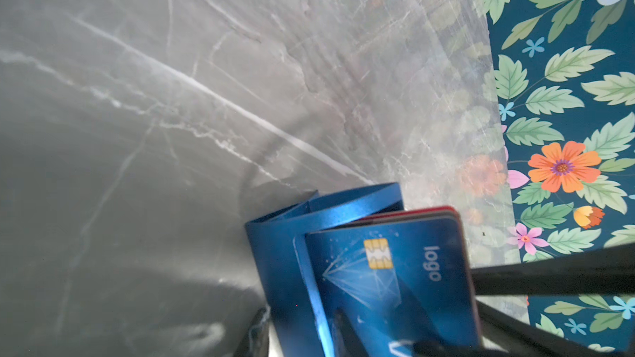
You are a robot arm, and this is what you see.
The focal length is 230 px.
Across and up/down, how far is the blue credit card from where the TCP is pointing? -> right 2.9 centimetres and up 2.9 centimetres
What is the distance between the camera and the blue credit card? -> approx. 7.9 centimetres
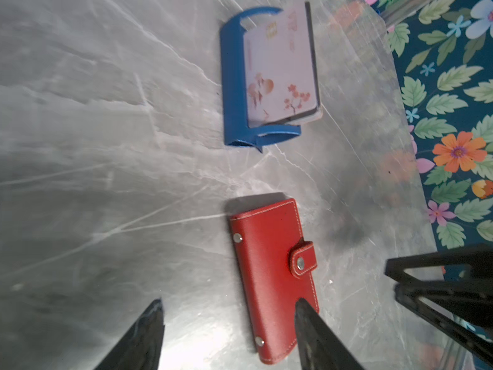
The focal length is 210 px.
Across and up/down, how far is the blue rack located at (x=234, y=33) from where the TCP is pointing? -> left 0.1 centimetres and up 11.9 centimetres
What is the distance between the camera and the white VIP card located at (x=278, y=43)? -> approx. 16.8 centimetres
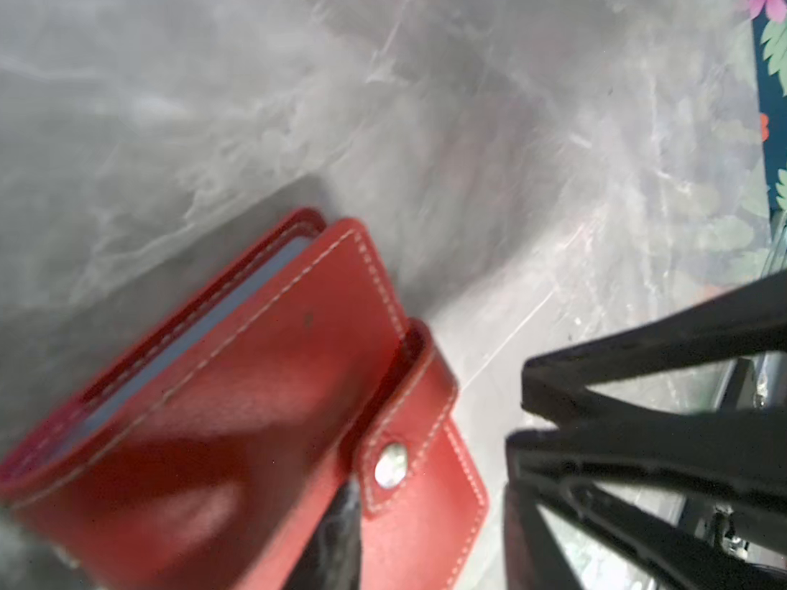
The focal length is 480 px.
Across and up/down, how far is the wallet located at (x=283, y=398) from where the TCP is pointing? -> left 3.0 centimetres and up 2.0 centimetres
What is the distance between the camera and the silver snap located at (x=393, y=464)? -> approx. 11.0 centimetres
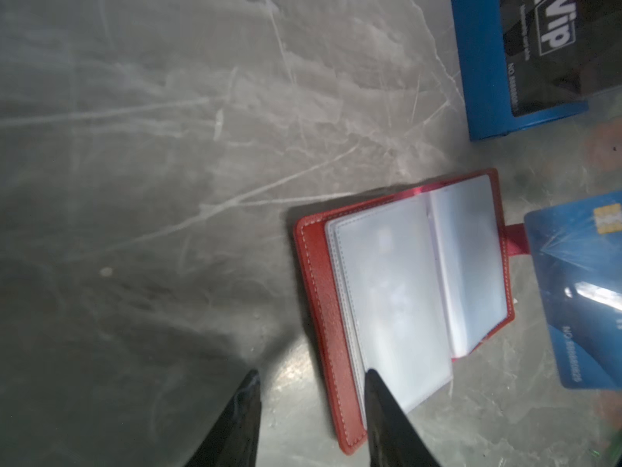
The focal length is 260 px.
Across and up/down, how far is the blue credit card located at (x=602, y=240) from where the TCP is pointing? -> right 14.1 centimetres and up 2.7 centimetres
What is the distance between the camera and the blue credit card? -> approx. 12.9 centimetres
